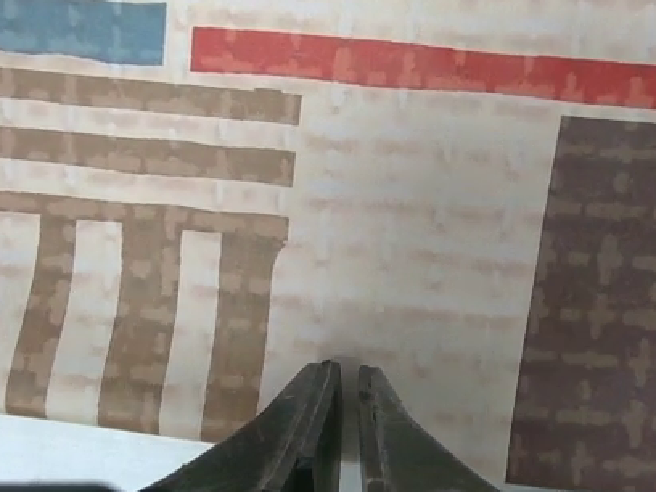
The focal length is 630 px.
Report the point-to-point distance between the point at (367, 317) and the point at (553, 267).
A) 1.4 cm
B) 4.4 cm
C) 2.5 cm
B) 4.4 cm
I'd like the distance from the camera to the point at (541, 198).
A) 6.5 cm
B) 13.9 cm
B) 13.9 cm
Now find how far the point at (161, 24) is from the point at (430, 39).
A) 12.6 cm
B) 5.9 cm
B) 5.9 cm
